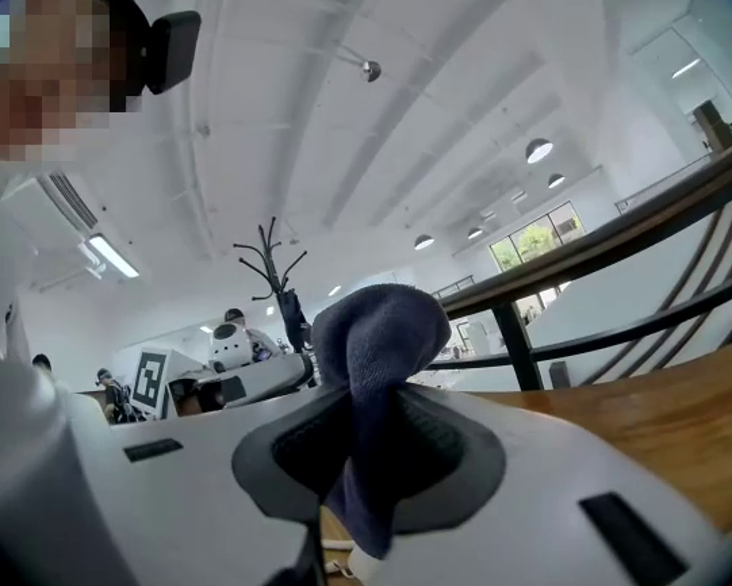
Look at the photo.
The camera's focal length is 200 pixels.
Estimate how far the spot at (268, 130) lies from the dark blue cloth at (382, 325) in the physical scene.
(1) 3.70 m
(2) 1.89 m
(1) 3.70 m
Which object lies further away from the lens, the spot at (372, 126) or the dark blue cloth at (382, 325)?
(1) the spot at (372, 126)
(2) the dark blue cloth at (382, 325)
(1) the spot at (372, 126)
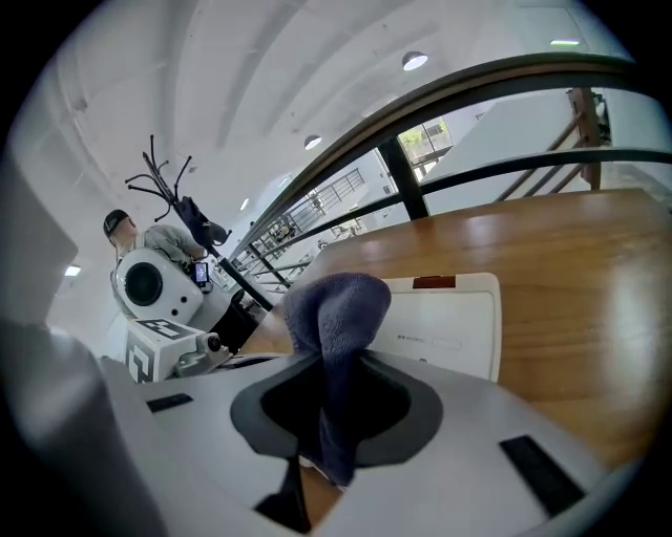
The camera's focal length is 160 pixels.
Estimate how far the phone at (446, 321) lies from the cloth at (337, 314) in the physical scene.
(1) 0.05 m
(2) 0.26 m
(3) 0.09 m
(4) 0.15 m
(3) 0.09 m
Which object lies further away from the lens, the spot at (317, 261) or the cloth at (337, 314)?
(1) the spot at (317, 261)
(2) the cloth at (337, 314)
(1) the spot at (317, 261)
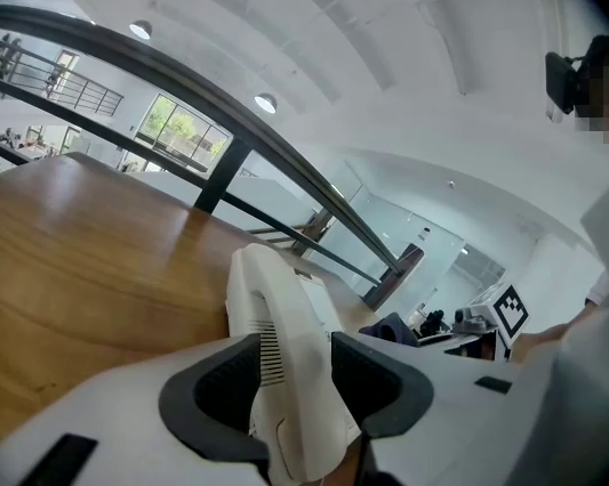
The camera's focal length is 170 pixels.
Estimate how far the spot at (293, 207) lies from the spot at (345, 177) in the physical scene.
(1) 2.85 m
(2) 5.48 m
(1) 2.85 m
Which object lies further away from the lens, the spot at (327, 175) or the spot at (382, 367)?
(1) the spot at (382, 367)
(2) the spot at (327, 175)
(2) the spot at (327, 175)
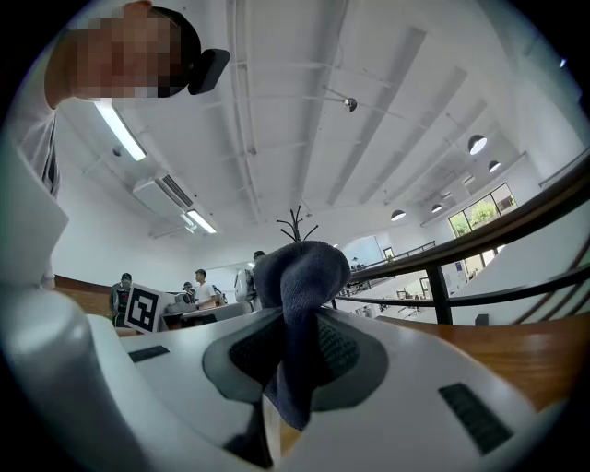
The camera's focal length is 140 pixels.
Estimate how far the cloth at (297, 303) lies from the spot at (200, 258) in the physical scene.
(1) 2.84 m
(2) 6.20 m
(2) 6.20 m
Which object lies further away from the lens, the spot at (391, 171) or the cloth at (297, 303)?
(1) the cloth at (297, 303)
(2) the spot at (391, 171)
(2) the spot at (391, 171)
